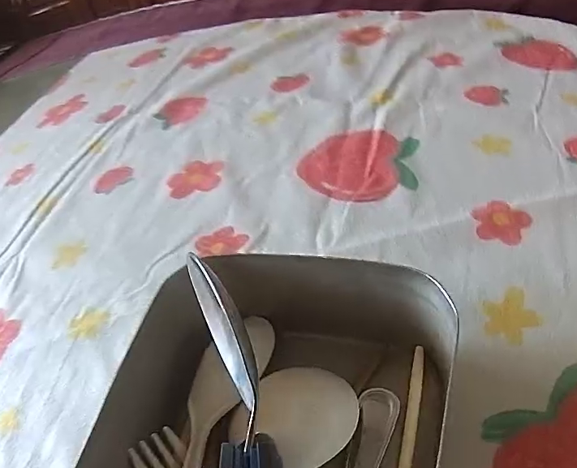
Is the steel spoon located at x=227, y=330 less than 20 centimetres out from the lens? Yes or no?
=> Yes
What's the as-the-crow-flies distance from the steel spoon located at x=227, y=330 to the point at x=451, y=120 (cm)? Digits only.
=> 27.7
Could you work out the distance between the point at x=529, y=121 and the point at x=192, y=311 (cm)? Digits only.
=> 28.0
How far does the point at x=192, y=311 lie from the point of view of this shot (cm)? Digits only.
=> 22.0
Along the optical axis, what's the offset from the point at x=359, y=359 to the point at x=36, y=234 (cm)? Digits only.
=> 14.4
